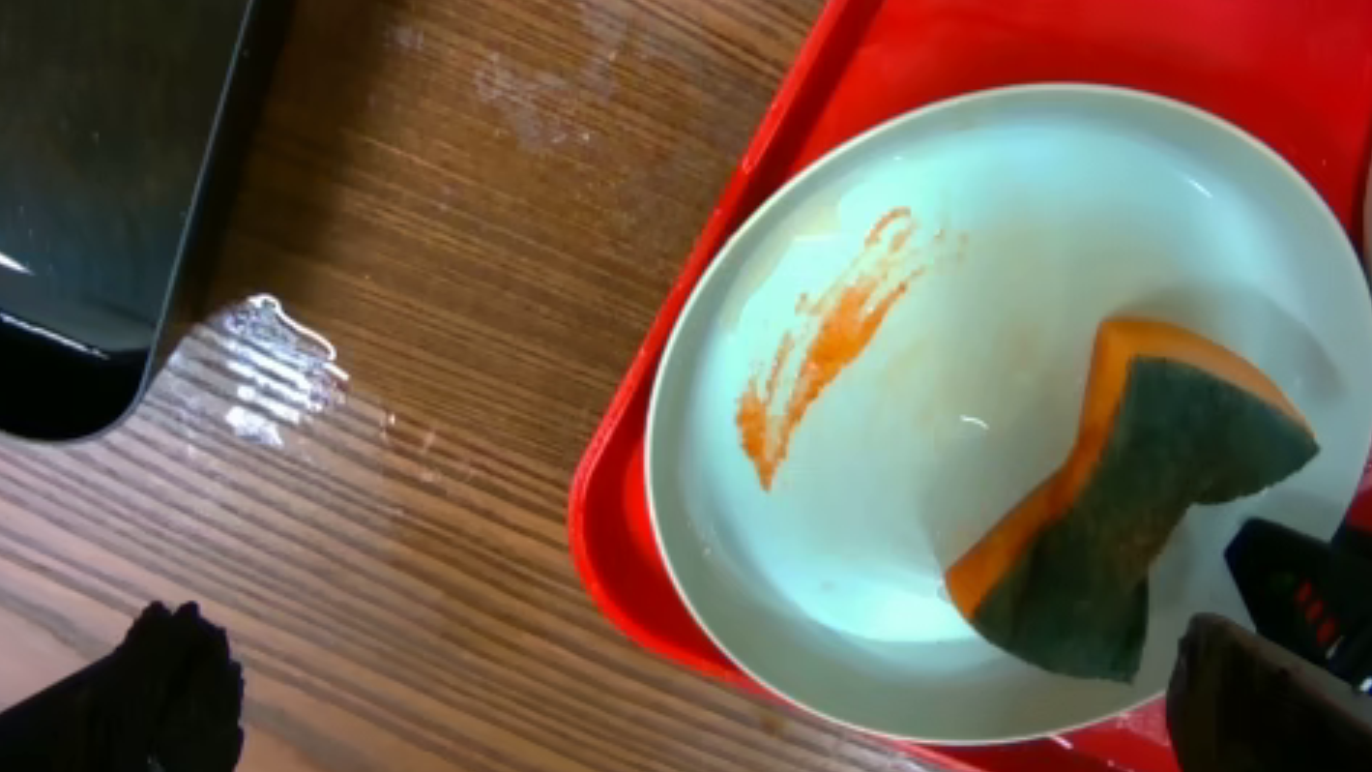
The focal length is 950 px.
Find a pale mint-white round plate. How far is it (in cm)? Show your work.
Location: (1045, 207)
Edges: (720, 643), (1298, 176)
Span in pixels = sqrt((1298 - 720)^2 + (643 - 176)^2) = 743 px
Physical span: about 18.5 cm
Depth = focal length * physical span / span in pixels = 950 * 18.5 / 743 = 23.7 cm
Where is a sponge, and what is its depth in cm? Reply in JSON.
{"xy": [1196, 436], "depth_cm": 21.9}
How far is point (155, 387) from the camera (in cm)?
24.9
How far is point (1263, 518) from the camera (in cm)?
25.4
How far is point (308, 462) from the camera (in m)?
0.258
